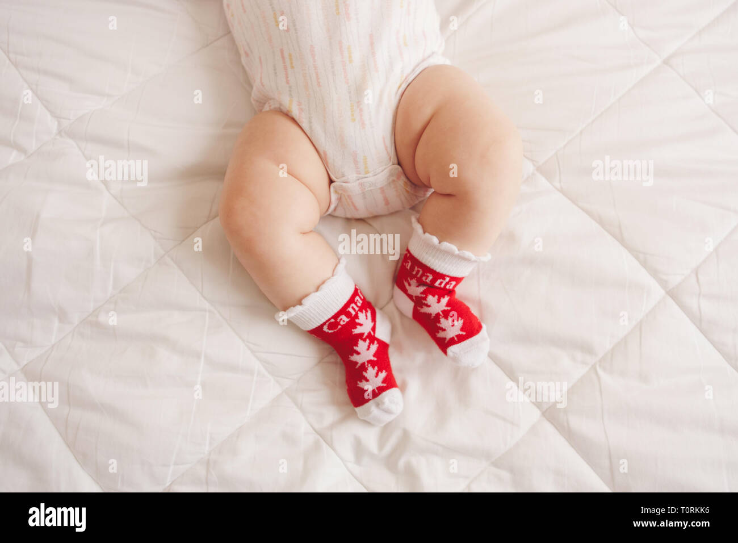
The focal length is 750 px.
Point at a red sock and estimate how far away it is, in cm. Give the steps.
Position in the image: (353, 343)
Edges: (323, 284), (393, 418)
Size in the image = √((393 − 323)² + (418 − 284)²) = 151 px
Physical size ≈ 11.5 cm
Distance = focal length × physical size / size in the image = 750 × 11.5 / 151 = 57.1 cm
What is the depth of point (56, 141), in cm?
62.9
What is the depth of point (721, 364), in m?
0.557
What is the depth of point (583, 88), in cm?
62.1
